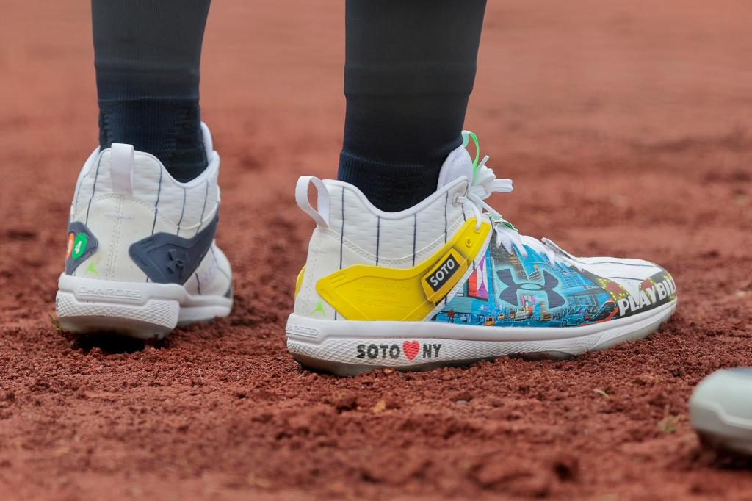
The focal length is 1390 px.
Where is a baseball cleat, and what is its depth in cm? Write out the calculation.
Pixel: (454, 282)
Endpoints: (301, 270), (674, 297)
Size in the image = sqrt((674 - 301)^2 + (297 - 270)^2) = 374 px
Physical size: about 28.8 cm
Depth = focal length * physical size / size in the image = 1390 * 28.8 / 374 = 107.0 cm
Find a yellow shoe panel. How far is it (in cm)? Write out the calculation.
Pixel: (403, 283)
Endpoints: (334, 307), (484, 242)
Size in the image = sqrt((484 - 334)^2 + (307 - 242)^2) = 163 px
Physical size: about 12.5 cm
Depth = focal length * physical size / size in the image = 1390 * 12.5 / 163 = 106.6 cm
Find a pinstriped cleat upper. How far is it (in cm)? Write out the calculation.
Pixel: (147, 222)
Endpoints: (74, 195), (226, 259)
Size in the image = sqrt((226 - 74)^2 + (259 - 195)^2) = 165 px
Physical size: about 13.6 cm
Depth = focal length * physical size / size in the image = 1390 * 13.6 / 165 = 114.6 cm
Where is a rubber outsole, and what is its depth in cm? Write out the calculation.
Pixel: (451, 342)
Endpoints: (288, 348), (667, 318)
Size in the image = sqrt((667 - 288)^2 + (348 - 318)^2) = 380 px
Physical size: about 29.1 cm
Depth = focal length * physical size / size in the image = 1390 * 29.1 / 380 = 106.4 cm
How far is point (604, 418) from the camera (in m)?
0.944
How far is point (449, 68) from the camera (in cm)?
104.2
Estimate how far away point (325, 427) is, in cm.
93.0
